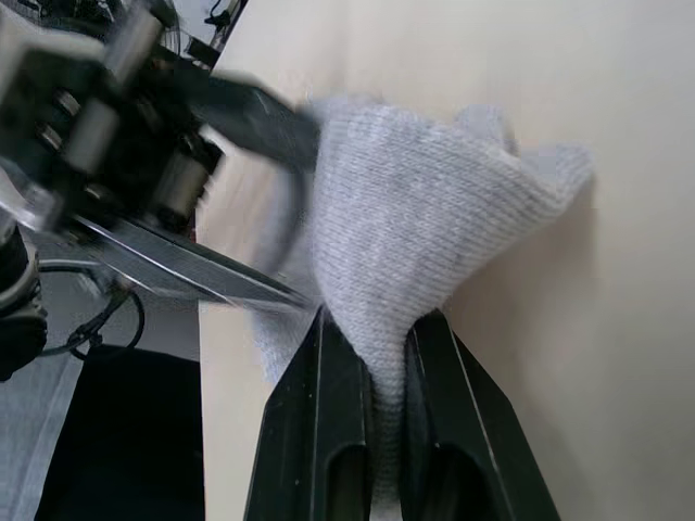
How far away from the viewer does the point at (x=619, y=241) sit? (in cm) ~7.9 centimeters
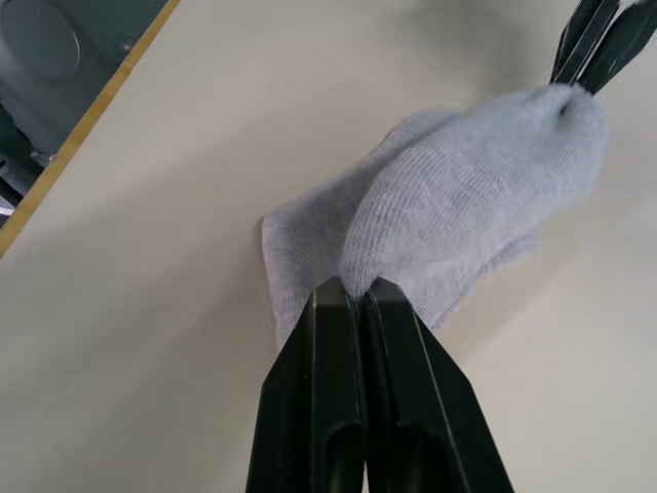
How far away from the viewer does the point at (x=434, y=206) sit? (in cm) ~9.4 centimeters
